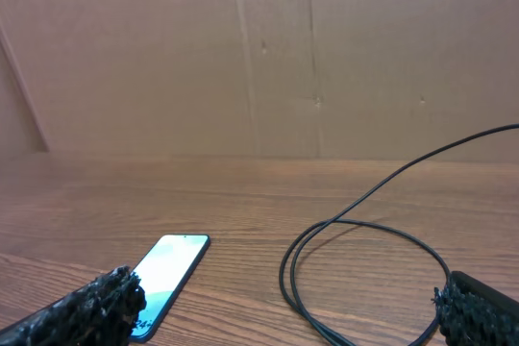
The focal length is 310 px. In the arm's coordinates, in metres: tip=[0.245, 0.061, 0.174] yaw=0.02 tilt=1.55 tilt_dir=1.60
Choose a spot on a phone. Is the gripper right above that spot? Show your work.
Phone: at (164, 269)
Going straight down, the gripper lands: below the image
Gap right in the image: about -0.177 m
Gap up in the image: about 0.216 m
Image right, in the arm's axes = (cos(yaw), sin(yaw)) = (cos(0.02), sin(0.02)) = (1.000, 0.020)
Image up, in the arm's axes = (-sin(yaw), cos(yaw)) = (-0.020, 1.000)
Move = gap right * image right + gap up * image up = -0.177 * (1.000, 0.020) + 0.216 * (-0.020, 1.000) = (-0.181, 0.212) m
New position = tip + move = (0.245, 0.061) + (-0.181, 0.212) = (0.064, 0.273) m
Distance to move = sqrt((-0.181)^2 + 0.212^2) = 0.279 m
Lined up (within 0.02 m)? 0.279 >= 0.02, so no
